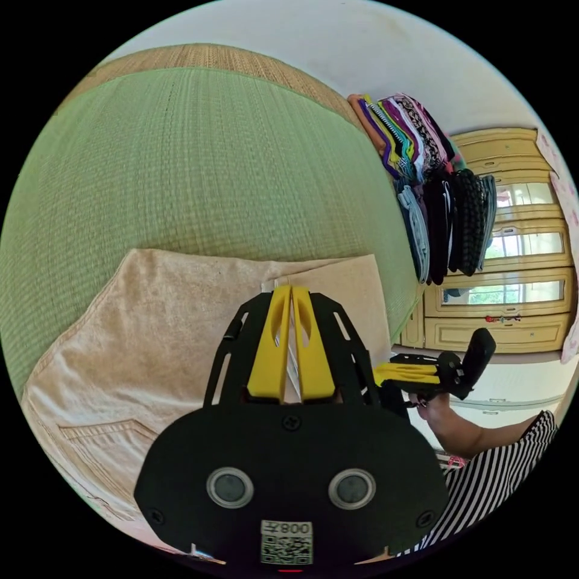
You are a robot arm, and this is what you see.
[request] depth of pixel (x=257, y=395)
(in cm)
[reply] From the viewpoint of this photo, pixel (x=257, y=395) is 6.2 centimeters away.
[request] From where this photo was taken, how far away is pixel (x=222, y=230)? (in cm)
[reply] Measured from the camera, pixel (x=222, y=230) is 18.5 centimeters away.
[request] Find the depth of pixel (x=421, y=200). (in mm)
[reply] From the viewpoint of this photo, pixel (x=421, y=200) is 522 millimeters away.
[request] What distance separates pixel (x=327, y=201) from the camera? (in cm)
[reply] The distance from the camera to pixel (x=327, y=201) is 29.8 centimeters.
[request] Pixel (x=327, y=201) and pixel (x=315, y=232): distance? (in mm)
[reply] A straight line from pixel (x=327, y=201) to pixel (x=315, y=232) would be 86 millimeters long.
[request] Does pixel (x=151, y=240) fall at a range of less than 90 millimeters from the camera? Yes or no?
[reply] No
